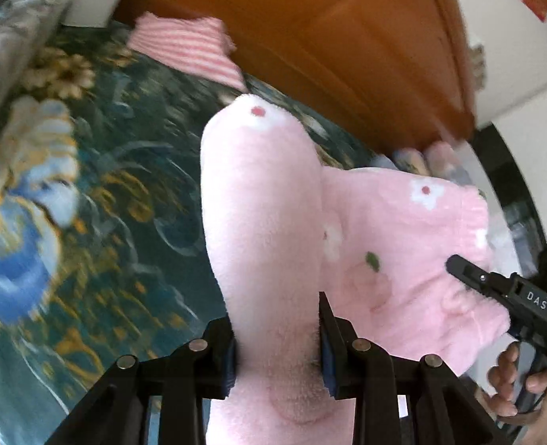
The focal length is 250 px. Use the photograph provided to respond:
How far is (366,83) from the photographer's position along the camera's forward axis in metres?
0.56

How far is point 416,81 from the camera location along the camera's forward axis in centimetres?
57.4

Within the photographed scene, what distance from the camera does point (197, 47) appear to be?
291mm

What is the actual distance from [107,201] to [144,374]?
152mm

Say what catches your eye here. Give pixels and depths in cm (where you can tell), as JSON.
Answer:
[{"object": "pink fleece garment", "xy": [260, 213]}, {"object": "bed", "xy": [121, 209], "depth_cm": 17.0}, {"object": "floral bedspread", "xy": [121, 177], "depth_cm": 17.8}]

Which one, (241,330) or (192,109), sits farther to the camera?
(192,109)

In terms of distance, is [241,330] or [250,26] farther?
[250,26]

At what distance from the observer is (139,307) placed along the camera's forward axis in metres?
0.15

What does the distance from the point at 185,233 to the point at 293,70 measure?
1.519ft

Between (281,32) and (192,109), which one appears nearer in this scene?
(192,109)

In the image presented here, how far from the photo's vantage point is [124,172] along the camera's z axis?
0.18 m

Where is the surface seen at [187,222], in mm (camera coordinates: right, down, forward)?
(-78, 0, 213)

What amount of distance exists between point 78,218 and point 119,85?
16.3cm

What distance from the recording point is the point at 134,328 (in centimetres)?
14.1

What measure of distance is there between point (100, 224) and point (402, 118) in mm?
912

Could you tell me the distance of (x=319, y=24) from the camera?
37.1 centimetres

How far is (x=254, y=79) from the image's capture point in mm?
426

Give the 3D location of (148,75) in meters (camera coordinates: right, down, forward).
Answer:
(-0.155, -0.184, 0.235)
